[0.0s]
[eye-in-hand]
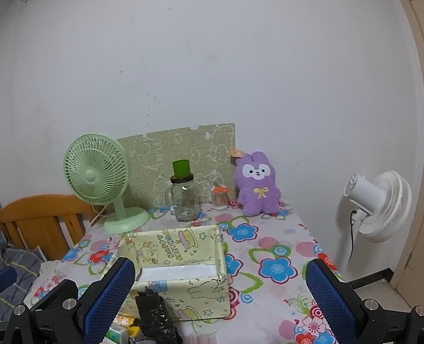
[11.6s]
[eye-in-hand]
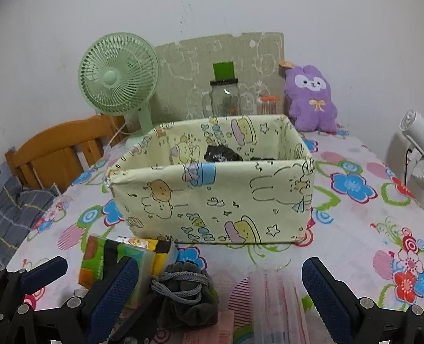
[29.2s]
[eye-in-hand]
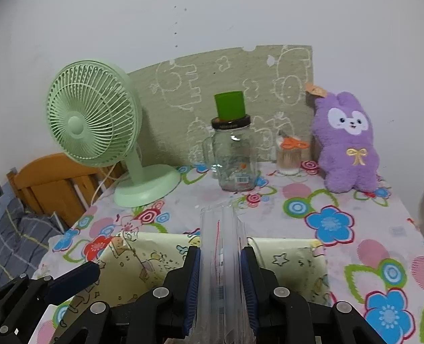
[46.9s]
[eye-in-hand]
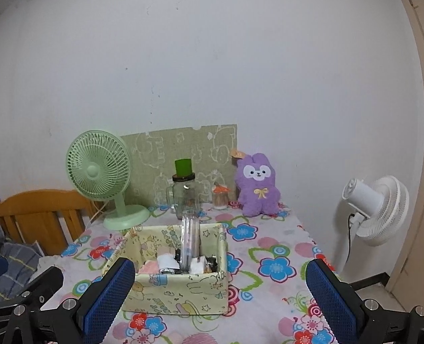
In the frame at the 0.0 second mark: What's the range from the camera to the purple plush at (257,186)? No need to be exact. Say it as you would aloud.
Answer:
six hundred twenty-eight millimetres
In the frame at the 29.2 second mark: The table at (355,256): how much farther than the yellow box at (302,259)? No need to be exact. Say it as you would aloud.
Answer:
sixty-two millimetres
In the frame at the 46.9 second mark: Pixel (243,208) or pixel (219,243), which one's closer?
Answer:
pixel (219,243)
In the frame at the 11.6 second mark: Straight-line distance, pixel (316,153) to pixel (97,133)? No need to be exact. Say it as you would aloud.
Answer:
seven hundred twenty-seven millimetres
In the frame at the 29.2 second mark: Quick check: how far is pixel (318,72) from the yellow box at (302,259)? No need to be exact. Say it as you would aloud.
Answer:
four hundred seventeen millimetres
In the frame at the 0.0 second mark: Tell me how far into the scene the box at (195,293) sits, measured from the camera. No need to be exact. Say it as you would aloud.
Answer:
two hundred fifty-three millimetres
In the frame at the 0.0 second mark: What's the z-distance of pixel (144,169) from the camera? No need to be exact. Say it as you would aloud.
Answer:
seven hundred forty-eight millimetres
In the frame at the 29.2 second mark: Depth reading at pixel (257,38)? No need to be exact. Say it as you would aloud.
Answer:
three hundred eighty-two millimetres
